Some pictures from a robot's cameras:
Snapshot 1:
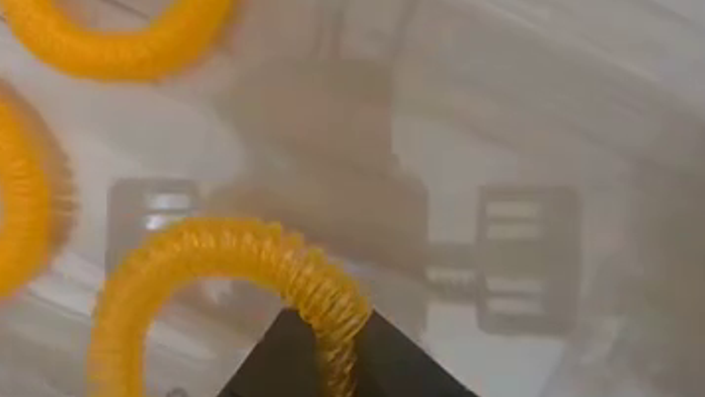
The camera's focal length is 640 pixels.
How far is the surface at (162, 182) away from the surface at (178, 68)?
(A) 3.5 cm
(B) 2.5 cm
B
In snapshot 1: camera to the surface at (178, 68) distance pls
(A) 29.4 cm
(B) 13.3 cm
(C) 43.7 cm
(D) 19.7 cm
B
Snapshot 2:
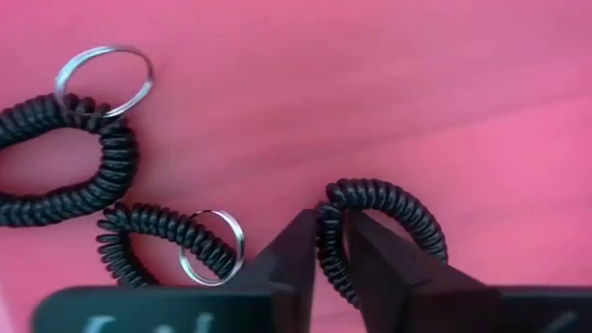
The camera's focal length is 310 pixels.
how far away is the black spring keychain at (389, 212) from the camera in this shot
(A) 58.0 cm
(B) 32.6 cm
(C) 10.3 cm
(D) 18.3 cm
C
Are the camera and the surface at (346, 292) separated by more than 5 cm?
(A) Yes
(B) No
A
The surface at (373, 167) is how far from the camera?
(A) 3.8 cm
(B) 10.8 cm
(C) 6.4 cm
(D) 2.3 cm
B
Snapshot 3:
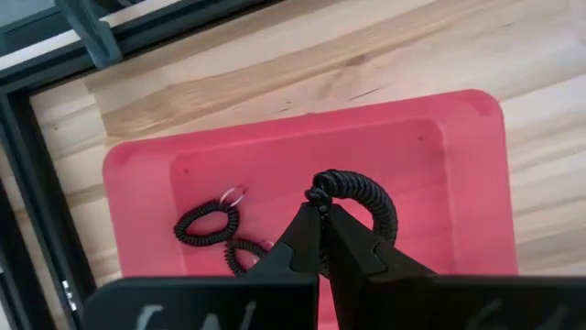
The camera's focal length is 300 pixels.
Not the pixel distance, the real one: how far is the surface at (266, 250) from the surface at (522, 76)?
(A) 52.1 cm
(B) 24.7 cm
B
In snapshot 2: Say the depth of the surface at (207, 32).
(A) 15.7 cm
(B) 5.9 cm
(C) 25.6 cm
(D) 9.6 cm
D
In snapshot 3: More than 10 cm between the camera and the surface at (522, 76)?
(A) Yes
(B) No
A
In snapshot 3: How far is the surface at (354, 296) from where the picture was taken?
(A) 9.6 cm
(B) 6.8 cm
B
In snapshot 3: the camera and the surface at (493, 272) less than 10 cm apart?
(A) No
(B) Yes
A
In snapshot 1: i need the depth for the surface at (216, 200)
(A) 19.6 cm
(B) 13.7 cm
B
